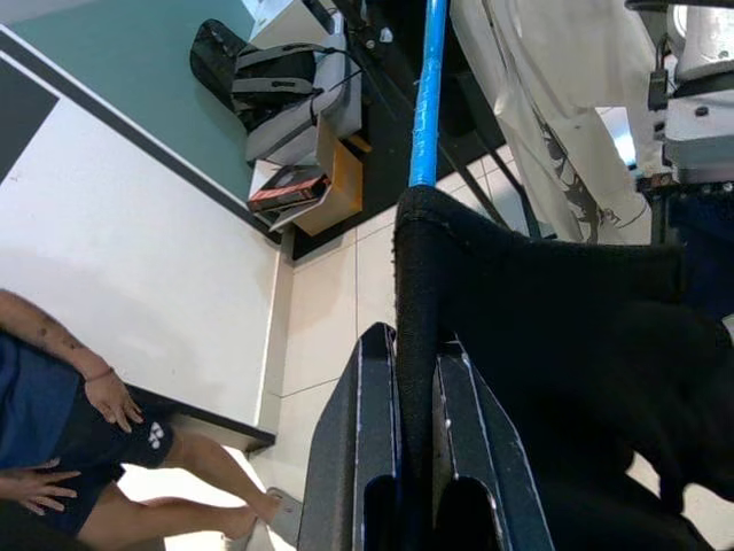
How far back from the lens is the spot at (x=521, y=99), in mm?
~746 millimeters.
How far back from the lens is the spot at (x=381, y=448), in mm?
~69 millimeters.
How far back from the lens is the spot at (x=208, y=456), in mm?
~1163 millimeters.
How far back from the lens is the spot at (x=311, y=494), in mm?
~68 millimeters.
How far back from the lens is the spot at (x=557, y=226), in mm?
~875 millimeters.
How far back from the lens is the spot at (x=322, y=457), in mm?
~72 millimeters.
